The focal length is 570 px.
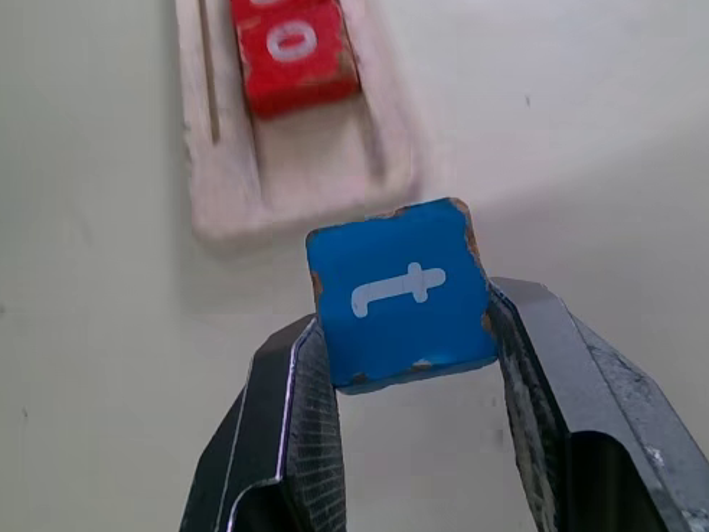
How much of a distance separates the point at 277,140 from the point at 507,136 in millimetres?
60

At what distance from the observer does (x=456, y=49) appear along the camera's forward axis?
0.537 feet

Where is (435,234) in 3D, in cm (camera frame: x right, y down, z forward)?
(1.5, -0.6, 10.2)

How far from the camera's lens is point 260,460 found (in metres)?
0.064

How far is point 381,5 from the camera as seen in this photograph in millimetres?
170

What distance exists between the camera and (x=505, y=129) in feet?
0.490

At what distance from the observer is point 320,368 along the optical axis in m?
0.092

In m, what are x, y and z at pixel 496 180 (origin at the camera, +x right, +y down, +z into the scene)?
(0.035, -0.021, 0.141)

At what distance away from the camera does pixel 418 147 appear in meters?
0.146

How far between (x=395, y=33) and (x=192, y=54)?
0.059 m

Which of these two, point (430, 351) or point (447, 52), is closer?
point (430, 351)

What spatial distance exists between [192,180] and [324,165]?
34 millimetres

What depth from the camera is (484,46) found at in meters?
0.164

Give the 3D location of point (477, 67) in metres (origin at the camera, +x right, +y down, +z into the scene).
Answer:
(0.034, -0.055, 0.160)

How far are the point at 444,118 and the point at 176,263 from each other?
0.078 m

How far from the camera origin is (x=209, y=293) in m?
0.134

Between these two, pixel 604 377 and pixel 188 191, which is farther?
pixel 188 191

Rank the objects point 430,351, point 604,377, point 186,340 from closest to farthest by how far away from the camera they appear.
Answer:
point 604,377
point 430,351
point 186,340

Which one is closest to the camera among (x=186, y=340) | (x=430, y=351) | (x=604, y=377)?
(x=604, y=377)

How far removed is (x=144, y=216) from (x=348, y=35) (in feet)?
0.243

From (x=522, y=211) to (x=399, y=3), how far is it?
7.8 centimetres

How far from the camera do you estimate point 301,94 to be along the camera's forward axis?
15.2 cm
